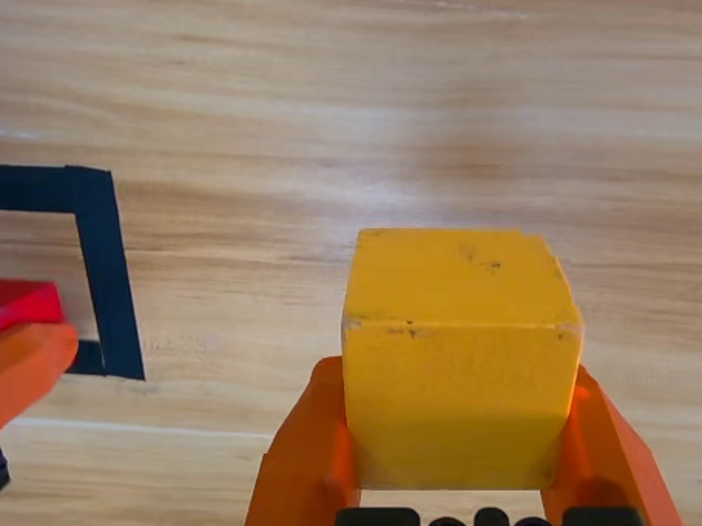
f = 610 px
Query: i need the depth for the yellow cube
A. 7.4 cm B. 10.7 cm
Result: B.
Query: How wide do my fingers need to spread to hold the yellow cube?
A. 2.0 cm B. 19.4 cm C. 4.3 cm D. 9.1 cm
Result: C.
